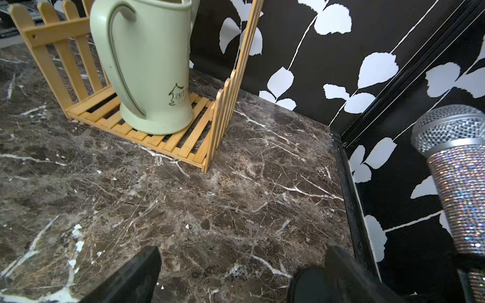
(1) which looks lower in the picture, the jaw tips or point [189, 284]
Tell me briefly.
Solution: Point [189, 284] is lower in the picture.
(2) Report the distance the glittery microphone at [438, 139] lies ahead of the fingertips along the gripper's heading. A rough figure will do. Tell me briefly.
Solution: Close to 86 mm.
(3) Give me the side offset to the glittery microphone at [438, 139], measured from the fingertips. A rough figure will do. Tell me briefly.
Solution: My estimate is 183 mm right.
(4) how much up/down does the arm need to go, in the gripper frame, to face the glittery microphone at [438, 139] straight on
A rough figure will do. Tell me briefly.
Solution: The glittery microphone at [438, 139] is 30 mm up.
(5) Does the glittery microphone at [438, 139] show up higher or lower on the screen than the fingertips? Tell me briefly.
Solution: The glittery microphone at [438, 139] is higher in the image.
